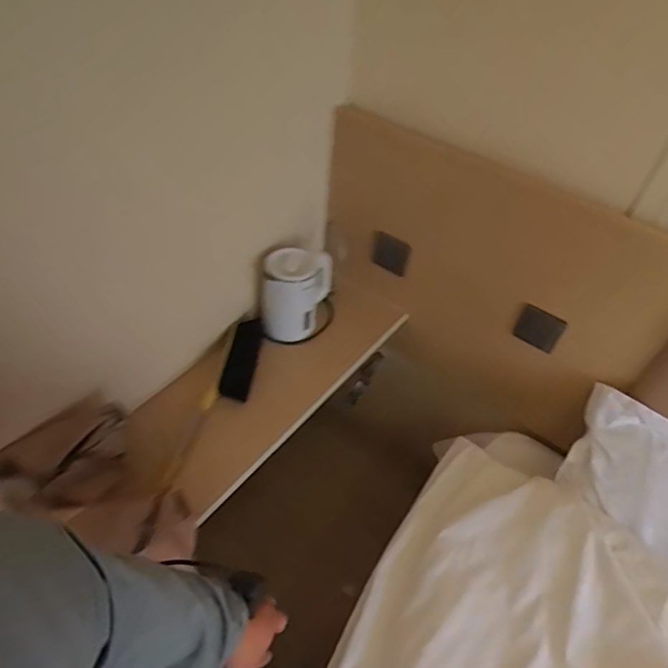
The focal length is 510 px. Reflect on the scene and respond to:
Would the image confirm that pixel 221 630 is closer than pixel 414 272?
Yes

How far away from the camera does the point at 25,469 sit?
77.8cm

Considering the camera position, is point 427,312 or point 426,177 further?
point 427,312

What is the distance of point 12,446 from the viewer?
30.62 inches

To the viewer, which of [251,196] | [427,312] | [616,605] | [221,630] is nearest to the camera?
[221,630]

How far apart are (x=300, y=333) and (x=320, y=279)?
125mm

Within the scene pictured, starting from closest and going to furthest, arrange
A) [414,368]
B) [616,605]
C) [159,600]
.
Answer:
1. [159,600]
2. [616,605]
3. [414,368]

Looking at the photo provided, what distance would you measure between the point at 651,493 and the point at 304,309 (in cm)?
74.9

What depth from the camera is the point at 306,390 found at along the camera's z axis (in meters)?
1.023

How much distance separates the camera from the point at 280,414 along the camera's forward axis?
3.210 ft

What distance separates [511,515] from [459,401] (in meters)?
0.379

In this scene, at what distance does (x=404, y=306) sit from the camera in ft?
3.956

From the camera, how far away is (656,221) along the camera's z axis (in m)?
0.864

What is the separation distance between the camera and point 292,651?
3.996ft

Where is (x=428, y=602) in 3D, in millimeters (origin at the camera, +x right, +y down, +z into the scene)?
(169, 480, 913)

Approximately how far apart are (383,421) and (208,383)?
629 millimetres

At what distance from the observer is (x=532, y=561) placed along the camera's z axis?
3.025 ft

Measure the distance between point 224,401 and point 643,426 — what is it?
0.786 metres

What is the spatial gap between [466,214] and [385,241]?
184 millimetres

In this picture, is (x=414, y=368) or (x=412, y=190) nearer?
(x=412, y=190)

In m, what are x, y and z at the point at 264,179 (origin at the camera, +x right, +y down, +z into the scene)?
(-0.099, -0.219, 0.724)

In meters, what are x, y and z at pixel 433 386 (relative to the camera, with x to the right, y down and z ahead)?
(0.263, 0.139, 1.342)

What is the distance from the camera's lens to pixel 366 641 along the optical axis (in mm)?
882
